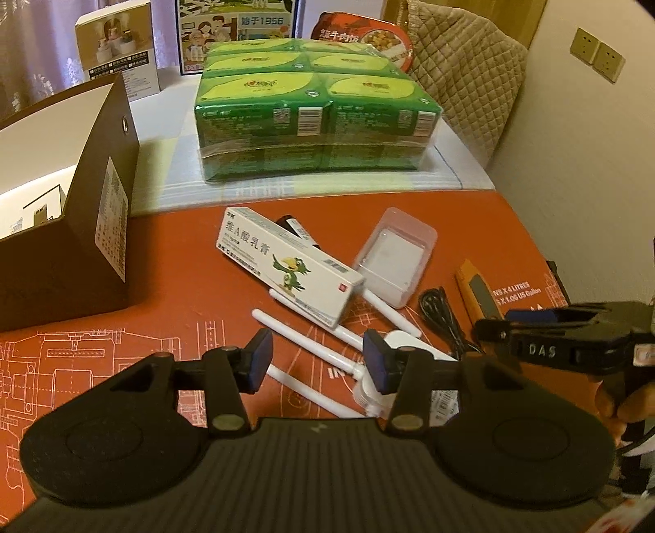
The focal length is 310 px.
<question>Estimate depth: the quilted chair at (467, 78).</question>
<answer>In this image, the depth of the quilted chair at (467, 78) is roughly 61.2 cm.</answer>
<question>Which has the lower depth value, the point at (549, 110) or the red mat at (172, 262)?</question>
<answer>Of the point at (549, 110) and the red mat at (172, 262), the one in front from the camera's view is the red mat at (172, 262).</answer>
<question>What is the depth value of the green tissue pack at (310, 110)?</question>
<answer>The green tissue pack at (310, 110) appears at a camera distance of 27.2 cm.</answer>
